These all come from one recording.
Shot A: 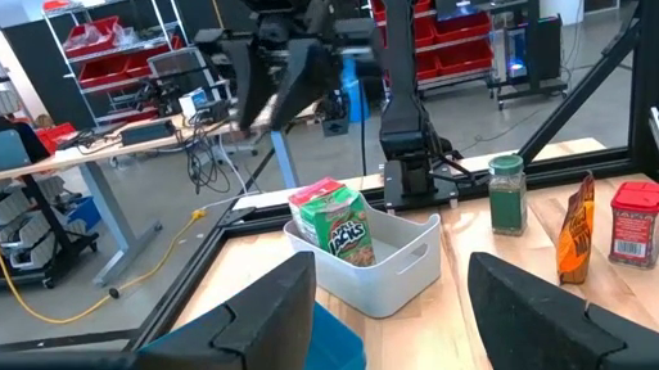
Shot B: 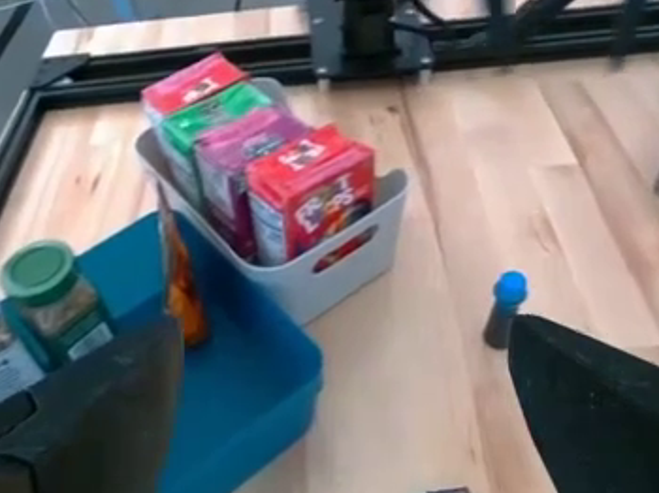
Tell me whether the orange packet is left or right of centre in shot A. right
